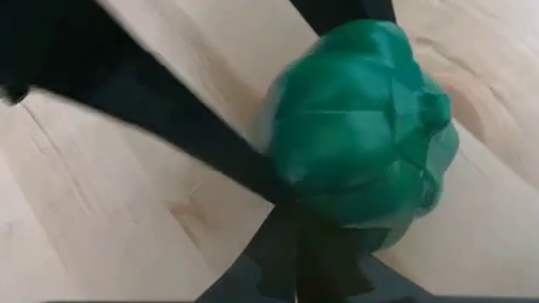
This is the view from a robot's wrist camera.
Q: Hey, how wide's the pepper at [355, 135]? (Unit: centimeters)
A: approximately 3.7 cm
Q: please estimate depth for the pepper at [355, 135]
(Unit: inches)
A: approximately 2.9 in
